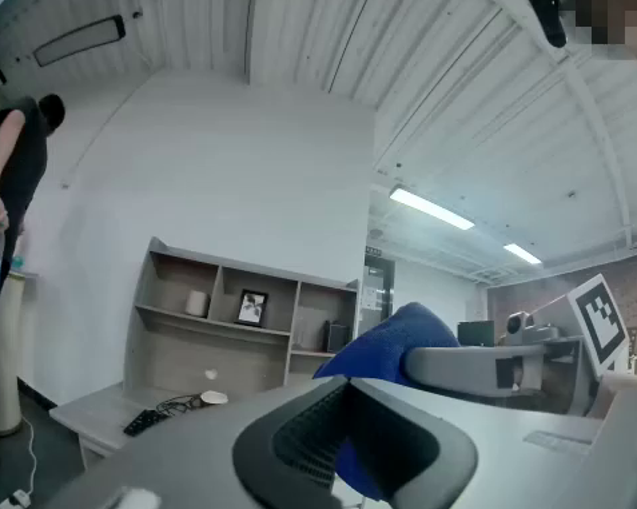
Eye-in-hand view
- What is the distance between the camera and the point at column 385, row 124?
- I'd estimate 1.78 meters.
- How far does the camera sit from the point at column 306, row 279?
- I'd say 0.80 meters.
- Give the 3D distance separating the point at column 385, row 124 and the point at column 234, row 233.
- The distance is about 1.78 meters.
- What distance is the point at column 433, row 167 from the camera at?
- It's roughly 2.08 meters from the lens.
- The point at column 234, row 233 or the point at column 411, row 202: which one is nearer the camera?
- I'd say the point at column 234, row 233.
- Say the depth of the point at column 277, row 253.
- Close to 0.98 meters.
